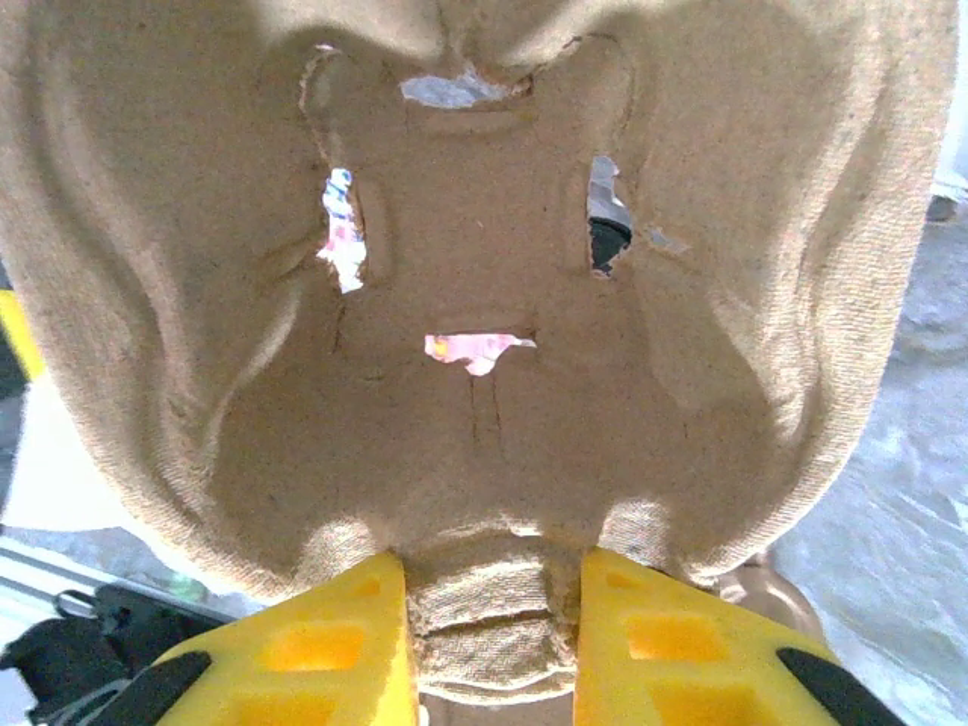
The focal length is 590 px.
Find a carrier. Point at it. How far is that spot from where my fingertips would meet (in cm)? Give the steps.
Where the fingertips would meet: pixel (492, 587), depth ≈ 9.3 cm
Carrier: pixel (484, 303), depth ≈ 10.7 cm
Forward = object depth − fingertip depth = 10.7 − 9.3 = 1.4 cm
Right of the fingertips ≈ -0.1 cm
Down from the fingertips ≈ -4.6 cm
Total distance = √(forward² + right² + down²) = √(1.4² + (-0.1)² + (-4.6)²) = 4.8 cm
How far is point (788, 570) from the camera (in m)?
0.404
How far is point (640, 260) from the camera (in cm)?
9.7
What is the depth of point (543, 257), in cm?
10.6
